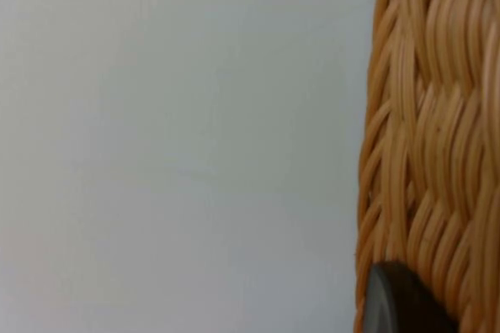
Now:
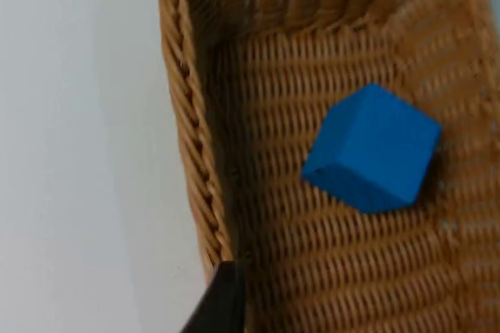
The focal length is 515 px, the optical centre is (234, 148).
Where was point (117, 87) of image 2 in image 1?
out of view
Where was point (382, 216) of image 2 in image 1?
out of view
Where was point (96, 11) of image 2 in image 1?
out of view
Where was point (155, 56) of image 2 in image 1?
out of view
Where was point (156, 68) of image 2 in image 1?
out of view
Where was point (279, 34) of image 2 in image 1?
out of view
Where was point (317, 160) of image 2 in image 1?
out of view
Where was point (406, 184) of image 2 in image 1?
out of view
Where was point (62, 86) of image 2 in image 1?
out of view
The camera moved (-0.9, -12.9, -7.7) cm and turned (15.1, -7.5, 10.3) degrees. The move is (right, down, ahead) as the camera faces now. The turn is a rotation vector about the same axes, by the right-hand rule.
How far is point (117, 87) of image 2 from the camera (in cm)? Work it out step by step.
In image 1: out of view, so can't triangulate
Estimated depth ≈ 31.5 cm
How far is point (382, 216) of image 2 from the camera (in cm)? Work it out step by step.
In image 1: out of view, so can't triangulate
Estimated depth ≈ 33.5 cm
